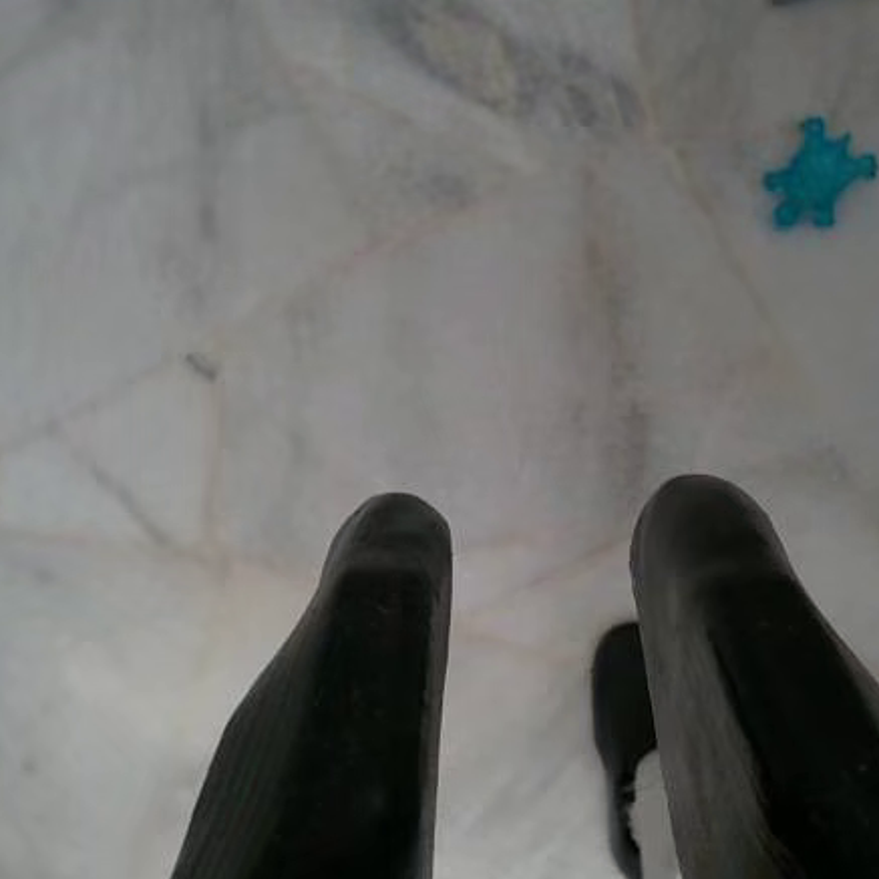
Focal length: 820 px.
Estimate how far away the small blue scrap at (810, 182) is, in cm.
65.5
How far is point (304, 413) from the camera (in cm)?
67.7
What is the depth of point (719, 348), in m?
0.66
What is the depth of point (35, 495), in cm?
68.9
